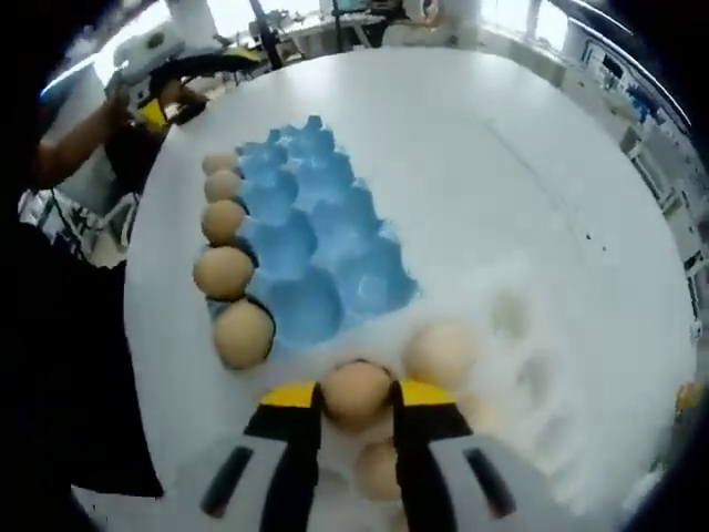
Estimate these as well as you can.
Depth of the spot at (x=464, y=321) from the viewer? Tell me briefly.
Its depth is about 12.8 centimeters.
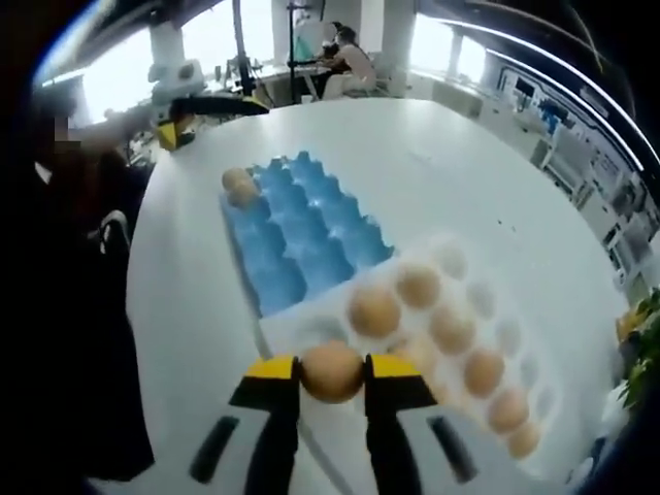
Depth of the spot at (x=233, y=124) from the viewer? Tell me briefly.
Its depth is about 53.1 centimeters.
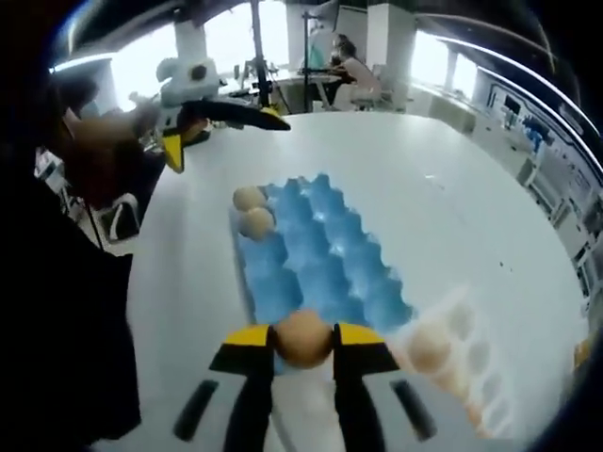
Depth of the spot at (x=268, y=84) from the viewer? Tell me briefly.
Its depth is about 59.7 centimeters.
